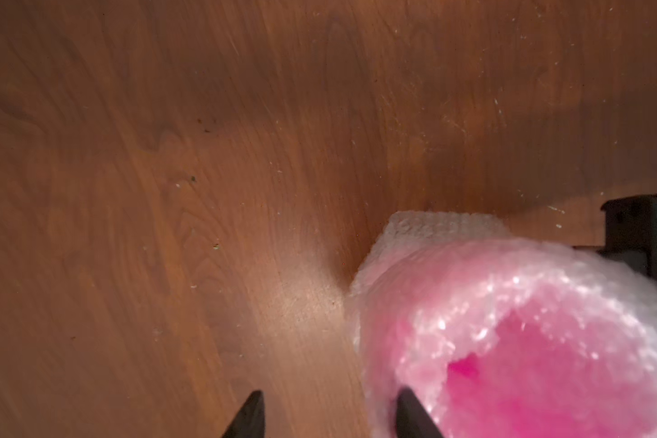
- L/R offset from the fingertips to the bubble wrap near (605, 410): 8cm to the right
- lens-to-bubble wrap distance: 9cm
